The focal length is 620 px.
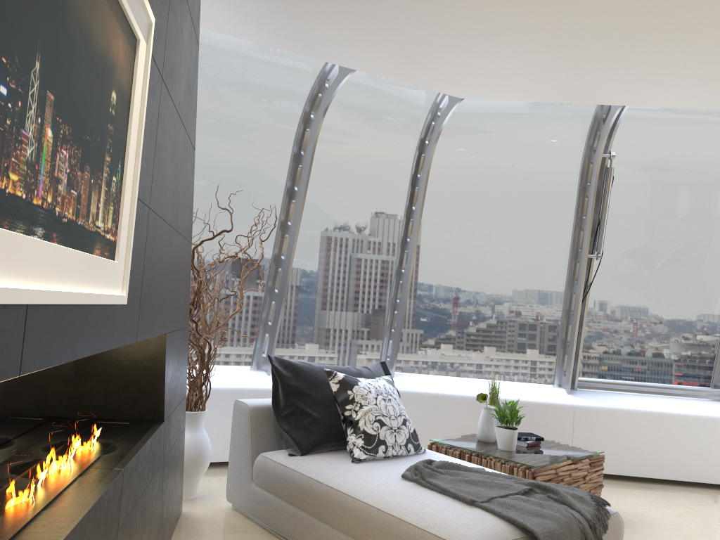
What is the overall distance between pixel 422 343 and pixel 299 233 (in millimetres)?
1679

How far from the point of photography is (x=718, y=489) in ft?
17.9

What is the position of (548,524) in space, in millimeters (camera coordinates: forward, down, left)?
(2712, 1109, -821)

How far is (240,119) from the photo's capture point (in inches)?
194

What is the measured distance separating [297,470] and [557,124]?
12.1 feet

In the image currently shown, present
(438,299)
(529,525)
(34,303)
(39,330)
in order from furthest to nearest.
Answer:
(438,299) → (529,525) → (39,330) → (34,303)

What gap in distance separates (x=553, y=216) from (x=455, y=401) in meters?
1.92

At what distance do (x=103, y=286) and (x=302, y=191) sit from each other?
3642mm

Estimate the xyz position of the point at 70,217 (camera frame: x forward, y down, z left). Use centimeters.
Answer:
(122, -10, 57)

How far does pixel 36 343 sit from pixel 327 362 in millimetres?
4849

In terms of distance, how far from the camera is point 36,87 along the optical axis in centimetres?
99

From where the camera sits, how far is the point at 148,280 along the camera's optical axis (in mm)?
2108

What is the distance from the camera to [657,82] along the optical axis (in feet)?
13.0

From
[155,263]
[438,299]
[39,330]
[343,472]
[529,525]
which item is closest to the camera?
[39,330]

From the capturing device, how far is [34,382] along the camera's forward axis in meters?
2.18

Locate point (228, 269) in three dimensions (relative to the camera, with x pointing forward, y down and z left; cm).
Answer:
(523, 0, 111)

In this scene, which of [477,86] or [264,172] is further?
[264,172]

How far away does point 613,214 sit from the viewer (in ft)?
18.6

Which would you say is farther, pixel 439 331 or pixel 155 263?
pixel 439 331

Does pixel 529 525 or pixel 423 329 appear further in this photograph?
pixel 423 329

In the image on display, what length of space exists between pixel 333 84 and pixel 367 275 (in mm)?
1846

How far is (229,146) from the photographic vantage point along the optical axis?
4.96 meters

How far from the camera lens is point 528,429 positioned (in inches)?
218
